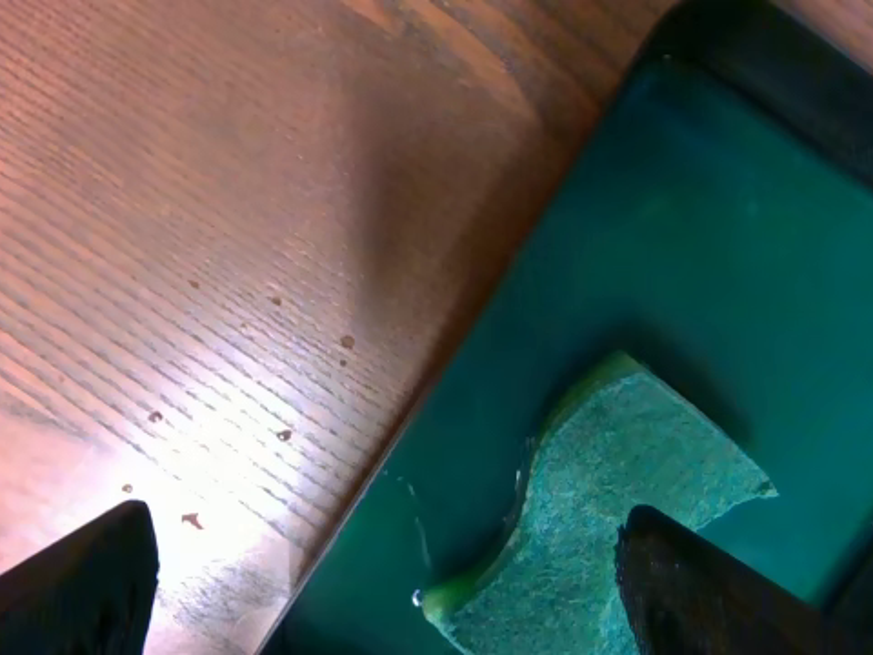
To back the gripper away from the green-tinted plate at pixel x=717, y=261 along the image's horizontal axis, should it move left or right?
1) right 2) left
2)

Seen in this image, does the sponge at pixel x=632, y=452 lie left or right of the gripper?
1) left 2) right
2)

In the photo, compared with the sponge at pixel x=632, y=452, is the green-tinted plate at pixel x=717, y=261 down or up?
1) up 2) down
1)

